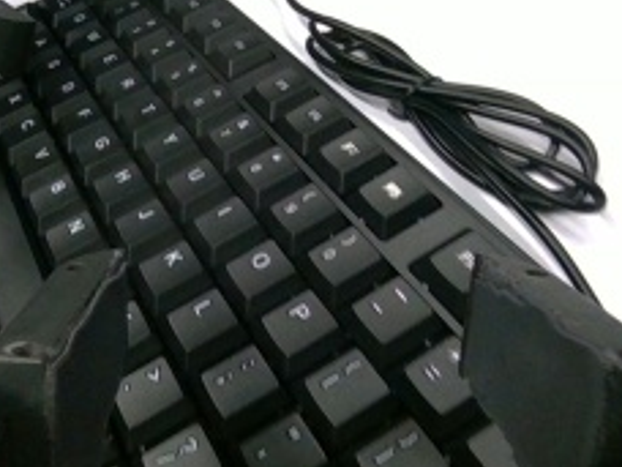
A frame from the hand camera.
Prompt: Guess how far point 424,126 is from the lens.
Response: ~7.8 inches

Prompt: Guess how far point 23,105 is from the lens.
Response: ~8.1 inches

Prompt: Guess how far point 91,380 is from the lens.
Response: ~2.9 inches

Prompt: Guess how far point 347,457 is from the lens.
Response: ~4.8 inches

Prompt: Guess how far point 446,263 is from the lens.
Response: ~5.7 inches

